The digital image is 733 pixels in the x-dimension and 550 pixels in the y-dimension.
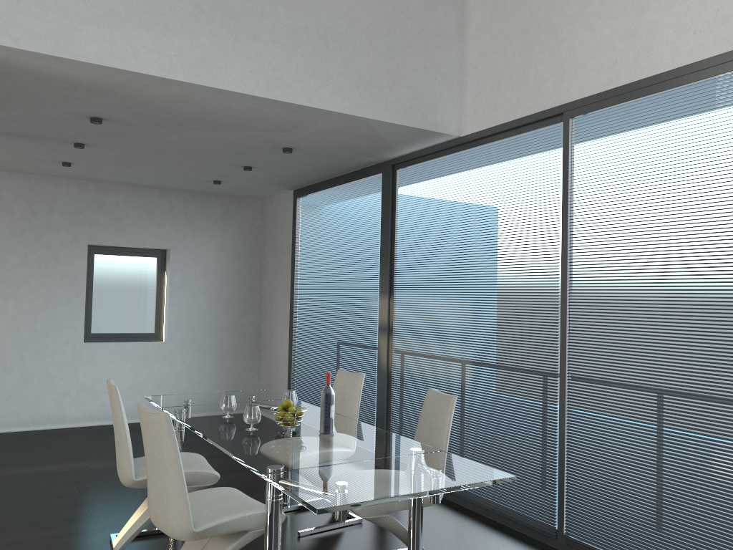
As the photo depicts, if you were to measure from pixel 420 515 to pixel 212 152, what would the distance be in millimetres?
3660

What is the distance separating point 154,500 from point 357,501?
3.59 feet

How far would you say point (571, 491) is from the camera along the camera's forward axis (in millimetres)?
3730

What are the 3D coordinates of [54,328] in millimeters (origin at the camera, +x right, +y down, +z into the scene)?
(-3354, 572, 6815)

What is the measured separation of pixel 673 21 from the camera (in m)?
3.31

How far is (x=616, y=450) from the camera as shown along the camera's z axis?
3491 millimetres

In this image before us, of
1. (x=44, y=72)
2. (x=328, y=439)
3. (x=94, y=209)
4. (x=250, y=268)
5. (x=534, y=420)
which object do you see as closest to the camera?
(x=328, y=439)

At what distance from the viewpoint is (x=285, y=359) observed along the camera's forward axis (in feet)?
24.0

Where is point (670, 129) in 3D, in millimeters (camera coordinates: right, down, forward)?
(1575, -751, 3291)

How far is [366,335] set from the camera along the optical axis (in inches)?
230

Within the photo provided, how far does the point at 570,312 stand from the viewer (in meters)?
3.81

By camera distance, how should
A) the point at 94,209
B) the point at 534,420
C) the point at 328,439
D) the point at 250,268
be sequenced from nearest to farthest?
the point at 328,439, the point at 534,420, the point at 94,209, the point at 250,268

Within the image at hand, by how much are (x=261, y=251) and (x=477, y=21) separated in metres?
4.32

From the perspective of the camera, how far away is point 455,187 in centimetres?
483

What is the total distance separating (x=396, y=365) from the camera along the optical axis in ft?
17.7

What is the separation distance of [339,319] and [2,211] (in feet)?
12.1

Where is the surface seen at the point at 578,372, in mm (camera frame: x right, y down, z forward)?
(1246, 569, 3725)

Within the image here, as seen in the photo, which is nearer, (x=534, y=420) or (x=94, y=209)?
(x=534, y=420)

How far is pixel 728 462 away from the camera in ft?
9.75

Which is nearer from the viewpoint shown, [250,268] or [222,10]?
[222,10]

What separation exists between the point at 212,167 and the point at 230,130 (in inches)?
57.0

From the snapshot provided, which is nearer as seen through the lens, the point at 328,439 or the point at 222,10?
the point at 328,439

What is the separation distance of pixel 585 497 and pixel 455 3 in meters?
3.53
